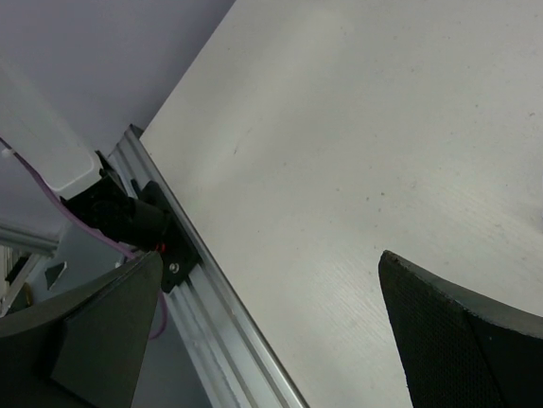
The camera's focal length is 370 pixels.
depth at the spot at (x=278, y=274) (cm): 40.0
camera range to the spot at (x=10, y=40) (cm): 56.7
the spot at (x=323, y=203) vs the spot at (x=481, y=330) nearer camera: spot at (x=481, y=330)
the spot at (x=441, y=336) z-depth (cm): 9.5
the spot at (x=526, y=103) depth (cm): 30.1
the spot at (x=302, y=124) z-depth (cm): 45.4
the spot at (x=10, y=40) → the spot at (x=441, y=336) length (cm): 71.0
true distance the spot at (x=278, y=274) to the spot at (x=302, y=124) (cm): 18.2
